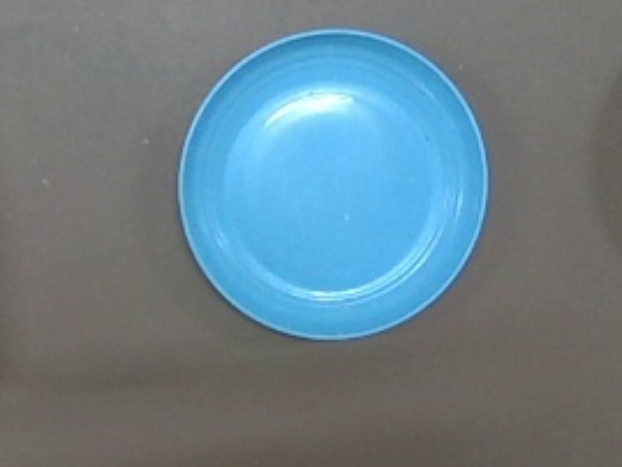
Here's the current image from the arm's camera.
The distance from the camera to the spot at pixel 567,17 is 61.3 cm.
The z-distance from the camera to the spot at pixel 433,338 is 62.7 cm.
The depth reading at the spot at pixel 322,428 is 62.6 cm.
